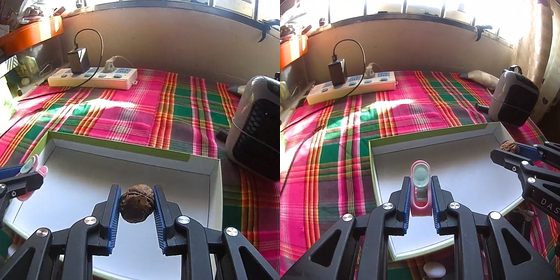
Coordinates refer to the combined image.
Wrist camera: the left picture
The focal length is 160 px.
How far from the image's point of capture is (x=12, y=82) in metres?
0.424

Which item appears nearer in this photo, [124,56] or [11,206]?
[11,206]

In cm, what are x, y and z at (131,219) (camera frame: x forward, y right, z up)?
(9.8, -0.5, -5.3)

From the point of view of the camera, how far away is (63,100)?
0.336 meters

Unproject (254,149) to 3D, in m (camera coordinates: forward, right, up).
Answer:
(0.164, 0.144, -0.010)

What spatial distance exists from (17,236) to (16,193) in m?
0.096

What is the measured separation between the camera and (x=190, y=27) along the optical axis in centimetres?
36.2

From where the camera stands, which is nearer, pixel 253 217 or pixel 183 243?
pixel 183 243

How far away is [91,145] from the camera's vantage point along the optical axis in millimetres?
206

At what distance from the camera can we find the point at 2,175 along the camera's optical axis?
0.364 feet

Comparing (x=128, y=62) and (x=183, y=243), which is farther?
(x=128, y=62)

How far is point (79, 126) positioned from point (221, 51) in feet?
1.420

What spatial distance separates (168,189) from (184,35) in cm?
43.2

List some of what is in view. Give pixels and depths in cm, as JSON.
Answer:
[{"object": "brown wrinkled walnut", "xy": [136, 204], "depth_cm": 9.5}, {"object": "shallow white cardboard box", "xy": [83, 181], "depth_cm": 19.1}]

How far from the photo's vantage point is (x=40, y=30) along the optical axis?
340mm

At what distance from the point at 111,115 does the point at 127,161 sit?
0.356ft

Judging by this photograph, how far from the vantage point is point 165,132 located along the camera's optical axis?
9.95 inches

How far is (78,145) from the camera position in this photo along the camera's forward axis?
0.214 metres
